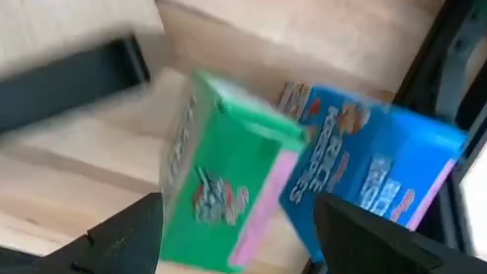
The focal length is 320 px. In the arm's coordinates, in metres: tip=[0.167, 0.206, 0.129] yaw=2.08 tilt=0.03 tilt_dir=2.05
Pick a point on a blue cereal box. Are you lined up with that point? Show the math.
Blue cereal box: pixel (381, 152)
Spot straight below the gripper: (236, 176)
Gap right in the picture ≈ 0.059 m
Gap up in the picture ≈ 0.009 m
Picture right, in the arm's axes = (cos(yaw), sin(yaw)) = (cos(2.08), sin(2.08)) = (-0.487, 0.873)
Picture up, in the arm's axes = (-sin(yaw), cos(yaw)) = (-0.873, -0.487)
Move = gap right * picture right + gap up * picture up = 0.059 * (-0.487, 0.873) + 0.009 * (-0.873, -0.487) = (-0.037, 0.047) m
New position = tip + move = (0.167, 0.206) + (-0.037, 0.047) = (0.130, 0.253) m
Distance to move = sqrt((-0.037)^2 + 0.047^2) = 0.060 m
Lined up (within 0.02 m)? 0.060 >= 0.02, so no
